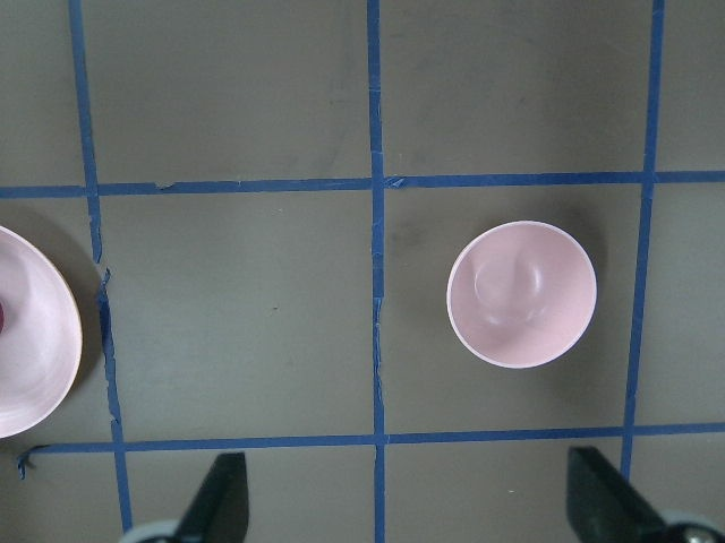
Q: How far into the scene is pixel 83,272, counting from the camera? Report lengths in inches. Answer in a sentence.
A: Seen from the camera, pixel 83,272 lies at a depth of 17.9 in.
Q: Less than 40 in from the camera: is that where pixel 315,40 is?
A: yep
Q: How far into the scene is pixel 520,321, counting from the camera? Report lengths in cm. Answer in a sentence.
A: Relative to the camera, pixel 520,321 sits at a depth of 46.5 cm.
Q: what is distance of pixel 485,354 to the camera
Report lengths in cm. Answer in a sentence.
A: The estimated depth of pixel 485,354 from the camera is 42.4 cm.
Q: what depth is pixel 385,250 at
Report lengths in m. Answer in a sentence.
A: From the viewpoint of this photo, pixel 385,250 is 0.460 m away.
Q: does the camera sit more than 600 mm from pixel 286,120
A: nope
